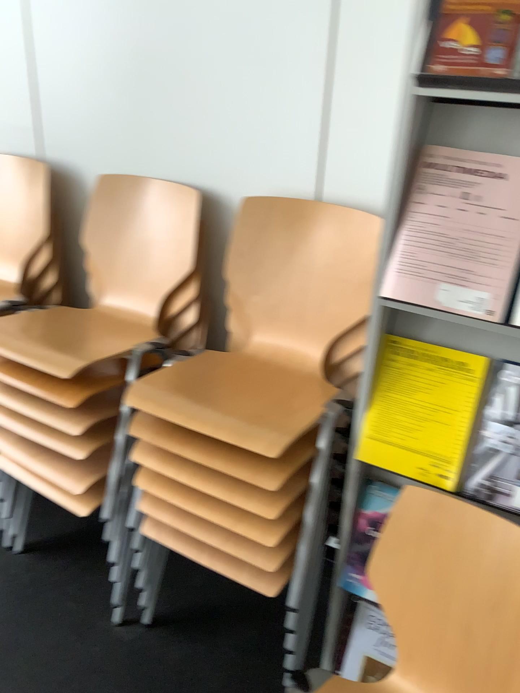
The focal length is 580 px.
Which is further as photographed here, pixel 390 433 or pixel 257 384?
pixel 257 384

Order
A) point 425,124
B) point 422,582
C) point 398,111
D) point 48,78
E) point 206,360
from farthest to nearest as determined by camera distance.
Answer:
point 48,78
point 206,360
point 422,582
point 425,124
point 398,111

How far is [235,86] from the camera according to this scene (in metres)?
1.54

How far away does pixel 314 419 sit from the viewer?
1.26 metres

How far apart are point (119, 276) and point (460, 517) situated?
3.99 feet

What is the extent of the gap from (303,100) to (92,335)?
2.78ft

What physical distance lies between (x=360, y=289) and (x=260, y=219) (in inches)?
13.2

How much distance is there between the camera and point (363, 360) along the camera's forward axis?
1429 mm

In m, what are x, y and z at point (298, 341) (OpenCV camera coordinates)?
(0.10, 0.01, 1.55)

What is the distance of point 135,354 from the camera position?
5.16 ft

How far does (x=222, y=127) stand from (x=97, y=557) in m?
1.46

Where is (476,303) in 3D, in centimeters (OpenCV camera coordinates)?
(37, -6, 99)

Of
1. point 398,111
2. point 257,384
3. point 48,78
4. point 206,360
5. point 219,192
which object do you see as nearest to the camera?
point 398,111

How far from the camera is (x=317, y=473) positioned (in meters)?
1.35

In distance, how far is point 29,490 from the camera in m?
1.94

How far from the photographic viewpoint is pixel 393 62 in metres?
1.05

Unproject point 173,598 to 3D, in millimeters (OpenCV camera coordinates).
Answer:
(-270, 819, 1819)

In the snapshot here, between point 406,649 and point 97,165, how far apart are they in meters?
1.57

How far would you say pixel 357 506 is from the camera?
4.33ft

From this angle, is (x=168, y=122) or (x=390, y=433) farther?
(x=168, y=122)

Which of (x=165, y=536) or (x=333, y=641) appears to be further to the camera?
(x=333, y=641)

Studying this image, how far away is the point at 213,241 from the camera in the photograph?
172cm

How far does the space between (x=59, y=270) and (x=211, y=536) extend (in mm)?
1115
